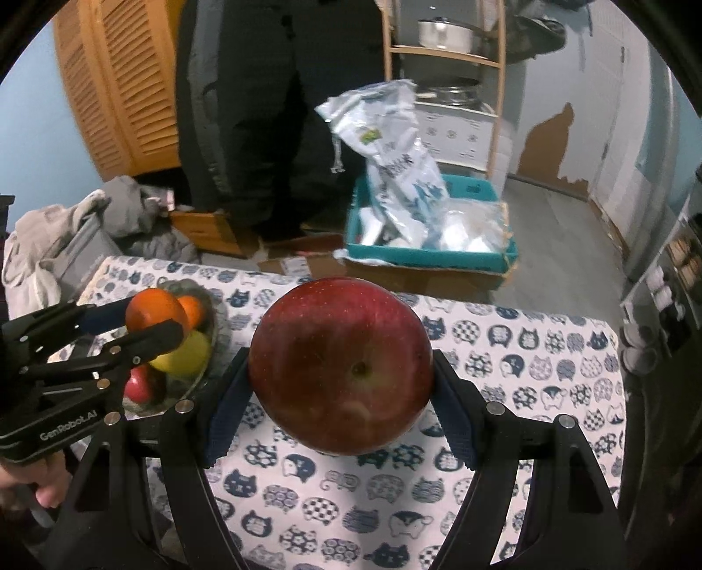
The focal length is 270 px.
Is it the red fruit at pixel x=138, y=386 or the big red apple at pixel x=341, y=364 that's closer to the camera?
The big red apple

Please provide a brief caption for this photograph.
Gripper holding a red apple

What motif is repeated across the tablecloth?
Cartoon cats

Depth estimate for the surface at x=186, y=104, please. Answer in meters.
0.469 metres

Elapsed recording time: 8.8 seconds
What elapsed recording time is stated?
The stated elapsed recording time is 8.8 seconds.

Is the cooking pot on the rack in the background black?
No, the pot on the rack is not black.

